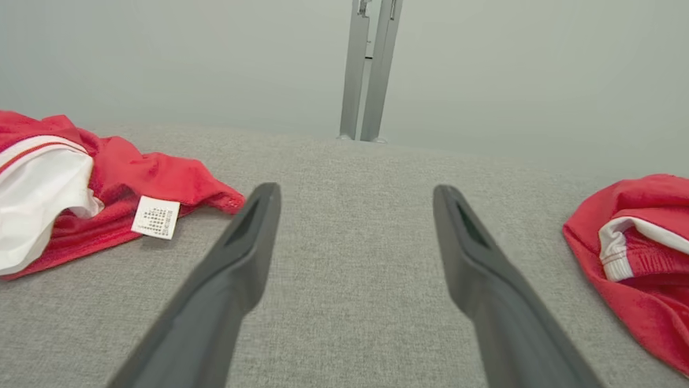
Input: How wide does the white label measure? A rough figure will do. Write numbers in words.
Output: Three centimetres.
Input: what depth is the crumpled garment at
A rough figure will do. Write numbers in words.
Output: Twenty-seven centimetres.
